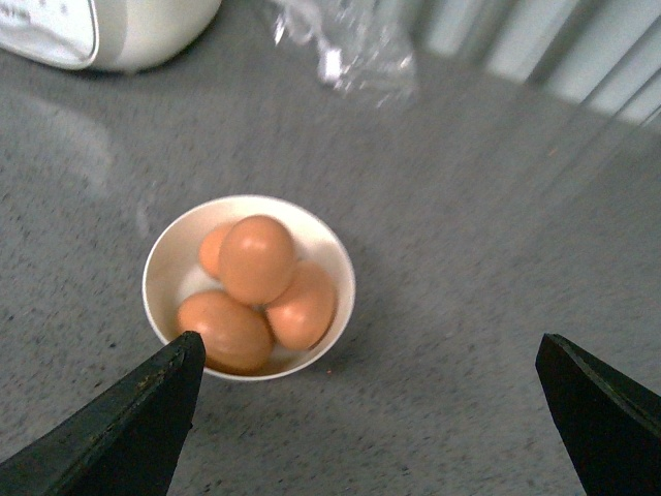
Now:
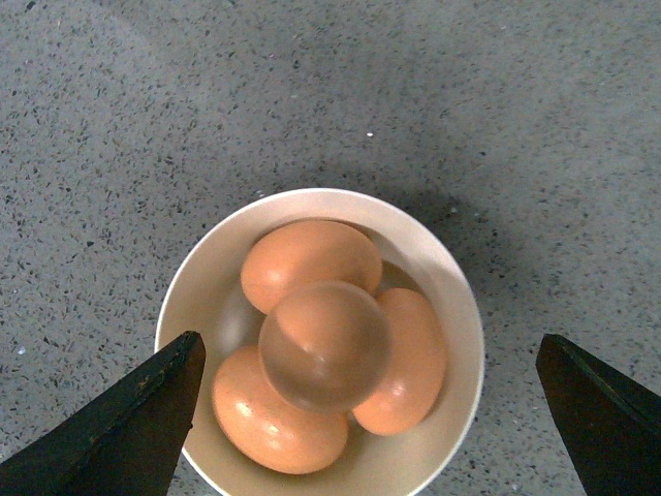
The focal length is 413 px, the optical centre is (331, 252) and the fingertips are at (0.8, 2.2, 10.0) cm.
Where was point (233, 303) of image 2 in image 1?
[193, 270]
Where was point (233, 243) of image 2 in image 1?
[195, 229]
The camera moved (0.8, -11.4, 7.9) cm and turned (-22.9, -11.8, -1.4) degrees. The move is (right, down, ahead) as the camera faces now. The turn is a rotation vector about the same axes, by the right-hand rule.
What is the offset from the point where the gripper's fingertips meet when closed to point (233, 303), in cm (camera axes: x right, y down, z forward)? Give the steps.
Match in image 1: (193, 270)
Lens distortion: small
With the camera's turn undone = (193, 270) rotated by (22.9, 11.8, 1.4) degrees = (280, 99)
Parallax in y = 99 - 303 = -204 px
Pixels from centre = 99 - 252 = -153 px
Depth = (focal length * move down - pixels from centre * move ahead) / parallax = (413 * (-11.4) - (-153) * 7.9) / (-204) = (-4708.2 - (-1208.7)) / (-204) = -3499.5 / (-204) = 17.2 cm
Right of the camera = (x - centre x) * depth / focal length = (233 - 331) * 17.2 / 413 = -4.1 cm
Down from the camera = (y - centre y) * depth / focal length = (303 - 252) * 17.2 / 413 = 2.1 cm
From the fingertips = (right, down, depth) - fingertips = (-4.1, 2.1, 17.2) - (0.8, 2.2, 10.0) = (-4.9, -0.1, 7.2) cm
Between the fingers? no
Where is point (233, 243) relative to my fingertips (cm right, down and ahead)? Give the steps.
Match in image 1: (195, 229)
Lens distortion: small
With the camera's turn undone = (195, 229) rotated by (22.9, 11.8, 1.4) degrees = (279, 52)
Parallax in y = 52 - 243 = -191 px
Pixels from centre = 52 - 252 = -200 px
Depth = (focal length * move down - pixels from centre * move ahead) / parallax = (413 * (-11.4) - (-200) * 7.9) / (-191) = (-4708.2 - (-1580)) / (-191) = -3128.2 / (-191) = 16.4 cm
Right of the camera = (x - centre x) * depth / focal length = (233 - 331) * 16.4 / 413 = -3.9 cm
Down from the camera = (y - centre y) * depth / focal length = (243 - 252) * 16.4 / 413 = -0.4 cm
From the fingertips = (right, down, depth) - fingertips = (-3.9, -0.4, 16.4) - (0.8, 2.2, 10.0) = (-4.7, -2.6, 6.4) cm
Between the fingers? no
